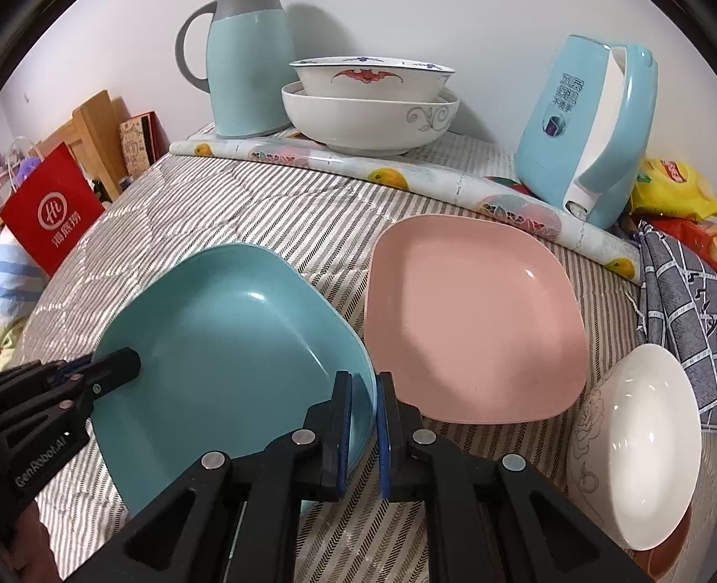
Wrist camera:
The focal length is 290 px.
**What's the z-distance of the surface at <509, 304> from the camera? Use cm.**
Its depth is about 19.1 centimeters.

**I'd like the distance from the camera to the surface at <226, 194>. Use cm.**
Around 26.9 centimeters.

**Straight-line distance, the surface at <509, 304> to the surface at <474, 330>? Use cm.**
Best guess: 3.9 centimeters.

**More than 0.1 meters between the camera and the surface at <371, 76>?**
Yes.

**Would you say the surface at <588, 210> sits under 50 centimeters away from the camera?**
Yes.

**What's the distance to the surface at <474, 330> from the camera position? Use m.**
Depth: 0.180 meters.

